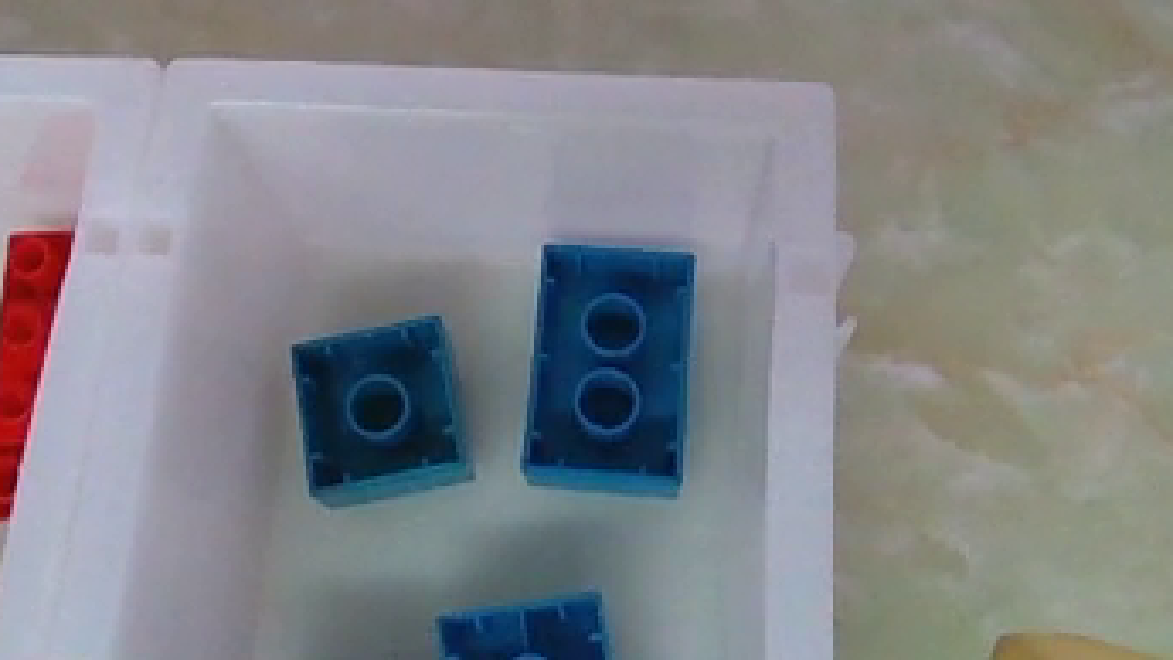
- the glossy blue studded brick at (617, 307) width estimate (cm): 3.1
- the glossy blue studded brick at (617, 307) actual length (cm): 4.8
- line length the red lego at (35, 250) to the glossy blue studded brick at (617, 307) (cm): 12.9
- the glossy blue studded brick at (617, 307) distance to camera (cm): 27.3
